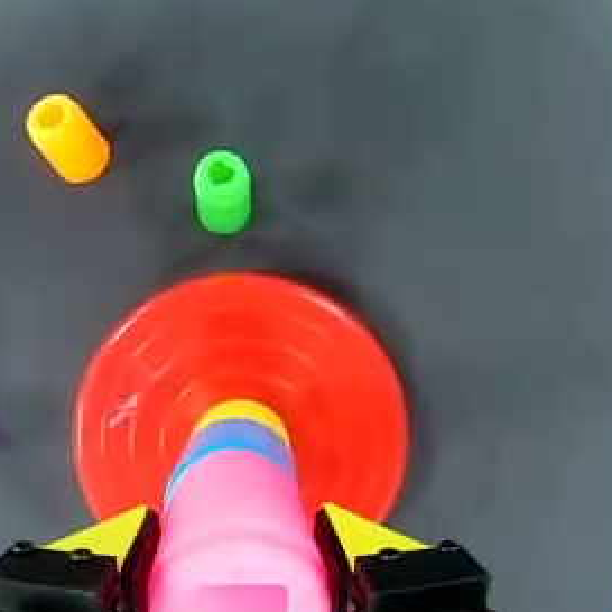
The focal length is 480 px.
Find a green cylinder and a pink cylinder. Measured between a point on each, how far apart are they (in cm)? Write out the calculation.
Green cylinder: pixel (223, 175), depth ~ 20.3 cm
Pink cylinder: pixel (238, 575), depth ~ 7.4 cm
Offset across the image ~ 11.4 cm
Depth offset = 20.3 - 7.4 = 12.9 cm
Straight-line distance = sqrt(offset across the image**2 + depth offset**2) = sqrt(11.4**2 + 12.9**2) = 17.2 cm
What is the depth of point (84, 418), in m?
0.224
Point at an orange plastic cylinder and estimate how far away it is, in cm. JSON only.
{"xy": [63, 133], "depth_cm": 19.7}
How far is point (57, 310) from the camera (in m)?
0.247
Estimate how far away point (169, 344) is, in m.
0.225
